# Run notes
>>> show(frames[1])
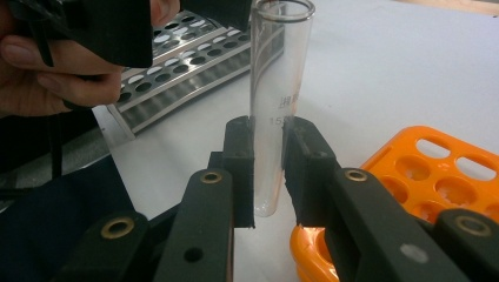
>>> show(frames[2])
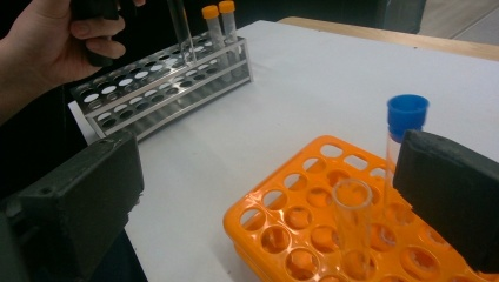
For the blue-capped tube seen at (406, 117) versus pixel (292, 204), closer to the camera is the blue-capped tube seen at (406, 117).
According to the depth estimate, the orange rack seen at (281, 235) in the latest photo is 16.9 cm from the camera.
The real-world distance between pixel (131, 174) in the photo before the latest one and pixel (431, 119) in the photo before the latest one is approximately 28.9 cm.
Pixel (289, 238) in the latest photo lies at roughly 16.4 cm from the camera.
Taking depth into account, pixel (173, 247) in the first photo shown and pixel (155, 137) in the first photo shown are 25.1 cm apart.
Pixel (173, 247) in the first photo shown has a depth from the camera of 4.9 cm.
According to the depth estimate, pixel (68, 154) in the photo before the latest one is 127.6 cm from the camera.
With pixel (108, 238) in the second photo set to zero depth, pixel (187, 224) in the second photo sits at 17.3 cm.
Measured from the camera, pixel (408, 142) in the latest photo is 7.7 cm away.
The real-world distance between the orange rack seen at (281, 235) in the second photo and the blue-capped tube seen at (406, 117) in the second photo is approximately 10.4 cm.
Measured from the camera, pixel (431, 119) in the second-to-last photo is 23.4 cm away.
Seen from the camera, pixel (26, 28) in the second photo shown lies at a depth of 25.3 cm.
